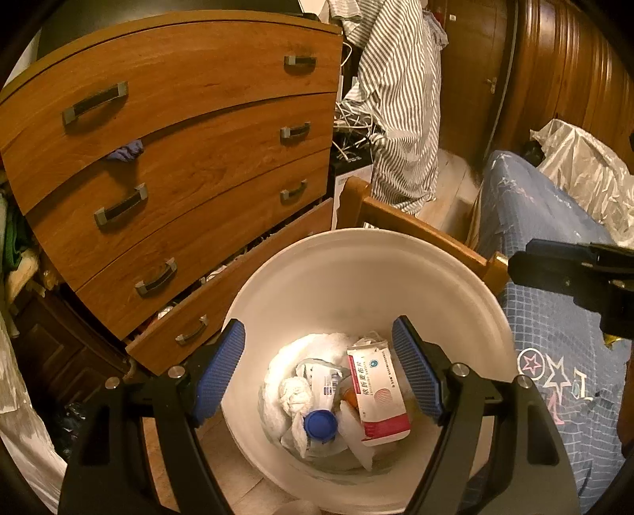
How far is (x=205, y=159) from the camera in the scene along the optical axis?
0.378 metres

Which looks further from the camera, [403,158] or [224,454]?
[403,158]

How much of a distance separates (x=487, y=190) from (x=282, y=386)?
2.629ft

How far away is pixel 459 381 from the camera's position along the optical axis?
6.4 cm

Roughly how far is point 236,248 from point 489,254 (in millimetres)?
564

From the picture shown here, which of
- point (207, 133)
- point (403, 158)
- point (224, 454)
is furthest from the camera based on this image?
point (403, 158)

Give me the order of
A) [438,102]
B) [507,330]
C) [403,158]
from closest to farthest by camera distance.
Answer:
1. [507,330]
2. [403,158]
3. [438,102]

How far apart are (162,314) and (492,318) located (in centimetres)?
58.4

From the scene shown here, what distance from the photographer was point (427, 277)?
23.5 cm

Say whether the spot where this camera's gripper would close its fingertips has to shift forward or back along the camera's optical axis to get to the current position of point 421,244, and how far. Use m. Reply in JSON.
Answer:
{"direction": "forward", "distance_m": 0.095}

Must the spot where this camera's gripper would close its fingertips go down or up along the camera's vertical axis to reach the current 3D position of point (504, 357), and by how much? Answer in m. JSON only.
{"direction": "down", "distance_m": 0.043}

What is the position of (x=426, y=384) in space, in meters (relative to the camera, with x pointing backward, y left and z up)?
(-0.073, -0.038, -0.043)

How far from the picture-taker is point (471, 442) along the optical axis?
41 mm

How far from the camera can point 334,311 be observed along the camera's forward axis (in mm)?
297

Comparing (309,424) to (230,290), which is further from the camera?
(230,290)

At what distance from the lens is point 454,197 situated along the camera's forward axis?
138.8 centimetres

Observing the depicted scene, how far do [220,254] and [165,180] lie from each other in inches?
9.41

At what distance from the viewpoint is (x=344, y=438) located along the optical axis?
20.8 cm

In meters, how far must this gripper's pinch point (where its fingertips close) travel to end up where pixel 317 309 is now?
0.154

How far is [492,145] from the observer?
5.238ft

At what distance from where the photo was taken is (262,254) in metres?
0.649

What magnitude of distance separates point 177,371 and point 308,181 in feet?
2.198

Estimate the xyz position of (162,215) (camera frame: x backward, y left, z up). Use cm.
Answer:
(-36.2, 27.9, 8.6)

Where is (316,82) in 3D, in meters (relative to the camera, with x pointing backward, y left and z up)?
(-0.465, 0.008, 0.432)

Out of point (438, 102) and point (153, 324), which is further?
point (438, 102)

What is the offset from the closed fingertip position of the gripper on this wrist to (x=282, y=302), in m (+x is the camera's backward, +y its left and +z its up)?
(-0.096, 0.035, -0.002)

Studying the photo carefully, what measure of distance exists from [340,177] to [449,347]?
67.2 centimetres
